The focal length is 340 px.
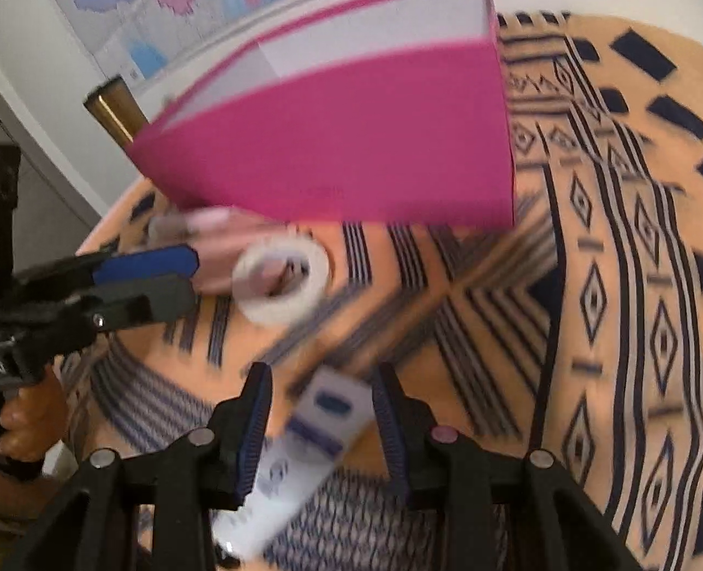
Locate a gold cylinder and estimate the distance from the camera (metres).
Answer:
(113, 115), 0.395 metres

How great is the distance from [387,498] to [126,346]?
235mm

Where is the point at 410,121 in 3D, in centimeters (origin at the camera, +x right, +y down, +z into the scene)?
(2.7, -7.2, 13.4)

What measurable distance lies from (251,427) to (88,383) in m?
0.25

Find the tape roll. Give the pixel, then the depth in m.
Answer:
(283, 284), 0.204 m

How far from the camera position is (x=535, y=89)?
233 mm

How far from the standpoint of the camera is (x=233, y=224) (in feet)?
0.75

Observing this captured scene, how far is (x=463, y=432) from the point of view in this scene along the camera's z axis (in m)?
0.12

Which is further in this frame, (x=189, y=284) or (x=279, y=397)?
(x=279, y=397)

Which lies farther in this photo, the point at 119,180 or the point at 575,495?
the point at 119,180

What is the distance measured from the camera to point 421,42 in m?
0.28

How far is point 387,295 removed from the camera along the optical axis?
0.17m

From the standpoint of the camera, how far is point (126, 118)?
1.356 feet

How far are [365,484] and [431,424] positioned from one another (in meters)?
0.05

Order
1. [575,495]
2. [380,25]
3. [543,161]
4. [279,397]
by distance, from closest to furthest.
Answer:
[575,495], [279,397], [543,161], [380,25]

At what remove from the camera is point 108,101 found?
14.70 inches

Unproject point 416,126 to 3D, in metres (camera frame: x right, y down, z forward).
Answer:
(0.030, -0.070, 0.136)

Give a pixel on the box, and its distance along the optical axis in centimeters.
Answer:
(362,143), 15.5 centimeters

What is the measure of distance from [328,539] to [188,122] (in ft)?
0.77

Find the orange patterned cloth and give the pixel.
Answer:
[635,274]

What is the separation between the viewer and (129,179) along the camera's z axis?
0.92m
